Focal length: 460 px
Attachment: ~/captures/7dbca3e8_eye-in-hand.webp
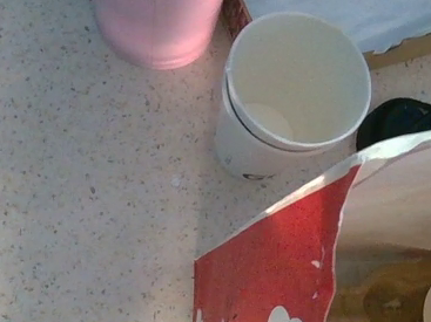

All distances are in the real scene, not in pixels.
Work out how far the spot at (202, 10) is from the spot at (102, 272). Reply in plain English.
Straight-line distance, the spot at (202, 10) to the spot at (102, 272): 20.5 centimeters.
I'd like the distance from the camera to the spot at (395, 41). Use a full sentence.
Along the camera's viewing axis, the spot at (395, 41) is 39.4 centimeters out.
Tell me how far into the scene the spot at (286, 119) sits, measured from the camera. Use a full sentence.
From the viewpoint of this photo, the spot at (286, 119) is 37.4 centimeters away.
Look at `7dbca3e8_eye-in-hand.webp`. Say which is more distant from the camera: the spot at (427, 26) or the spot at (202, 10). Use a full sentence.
In terms of distance to the camera, between the spot at (427, 26) and the spot at (202, 10) the larger belongs to the spot at (427, 26).
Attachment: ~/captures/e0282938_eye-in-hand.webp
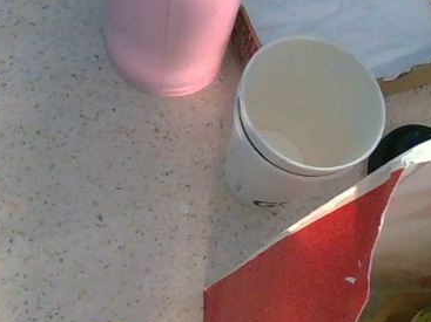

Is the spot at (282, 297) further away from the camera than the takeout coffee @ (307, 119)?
no
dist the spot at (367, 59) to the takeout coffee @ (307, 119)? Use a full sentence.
A string stretched from the spot at (367, 59) to the takeout coffee @ (307, 119) would measure 11.6 centimeters.
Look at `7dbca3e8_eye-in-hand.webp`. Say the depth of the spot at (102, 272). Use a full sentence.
The z-distance from the camera to the spot at (102, 272) is 33.7 centimeters.
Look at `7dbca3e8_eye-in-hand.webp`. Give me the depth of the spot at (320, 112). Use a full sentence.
In camera coordinates, the spot at (320, 112) has a depth of 31.6 centimeters.
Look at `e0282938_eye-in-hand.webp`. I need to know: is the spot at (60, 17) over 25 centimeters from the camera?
yes
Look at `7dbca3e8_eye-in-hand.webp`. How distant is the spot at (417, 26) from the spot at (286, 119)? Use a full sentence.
The spot at (417, 26) lies at a distance from the spot at (286, 119) of about 15.8 centimeters.
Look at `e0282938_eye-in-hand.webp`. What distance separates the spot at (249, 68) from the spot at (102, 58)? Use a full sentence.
A straight line from the spot at (249, 68) to the spot at (102, 58) would be 18.0 centimeters long.
